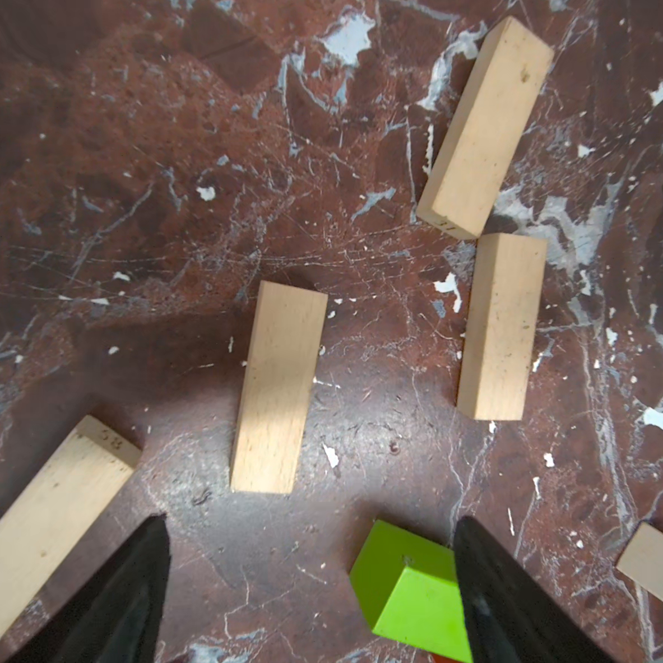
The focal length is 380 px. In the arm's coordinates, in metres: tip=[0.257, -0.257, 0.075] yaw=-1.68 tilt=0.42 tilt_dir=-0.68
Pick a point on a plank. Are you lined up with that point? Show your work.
Plank: pixel (278, 386)
Going straight down, the gripper lands at: (277, 449)
Error right in the image ≈ 0.000 m
Error up in the image ≈ 0.023 m
Image right, in the arm's axes = (cos(yaw), sin(yaw)) = (cos(-1.68), sin(-1.68)) = (-0.109, -0.994)
Image up, in the arm's axes = (-sin(yaw), cos(yaw)) = (0.994, -0.109)
Move = error right · image right + error up · image up = 0.000 · (-0.109, -0.994) + 0.023 · (0.994, -0.109) = (0.023, -0.003) m
Goal = tip + move = (0.257, -0.257) + (0.023, -0.003) = (0.280, -0.260) m
Length of the move = √(0.023² + (-0.003)²) = 0.023 m
Lined up (within 0.02 m)? 0.023 ≥ 0.02, so no
